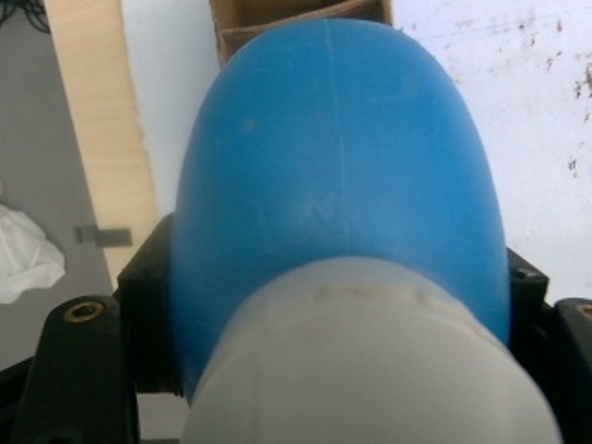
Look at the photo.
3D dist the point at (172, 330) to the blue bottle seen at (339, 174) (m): 0.049
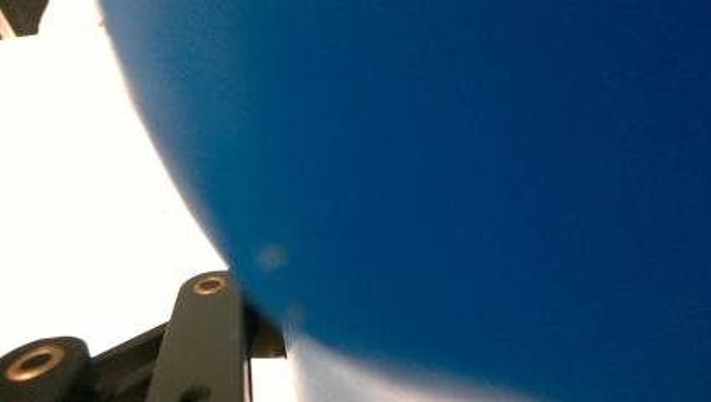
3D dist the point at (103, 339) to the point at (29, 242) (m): 0.105
